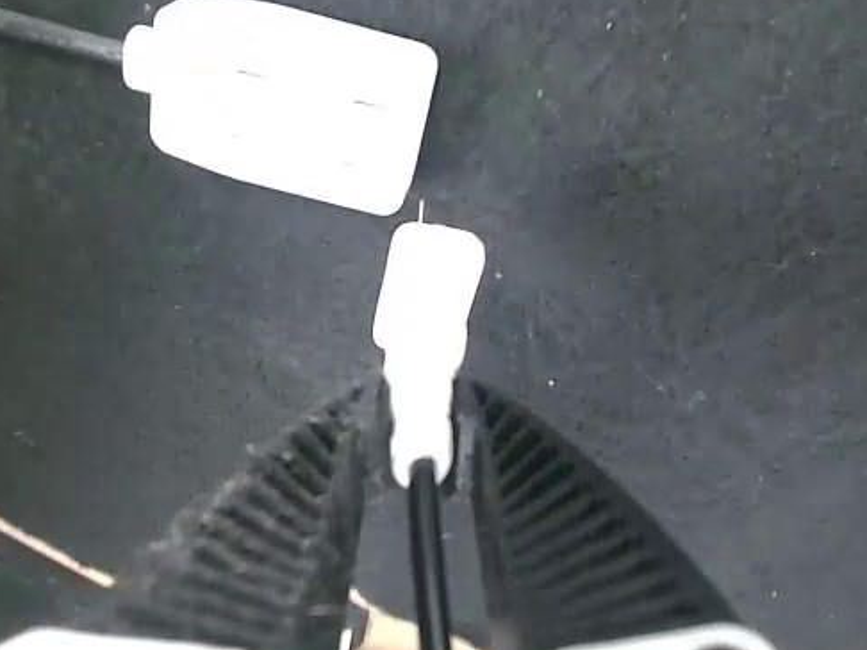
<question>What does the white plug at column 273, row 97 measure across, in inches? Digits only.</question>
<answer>1.3</answer>
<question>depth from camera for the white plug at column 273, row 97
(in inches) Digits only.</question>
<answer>5.7</answer>
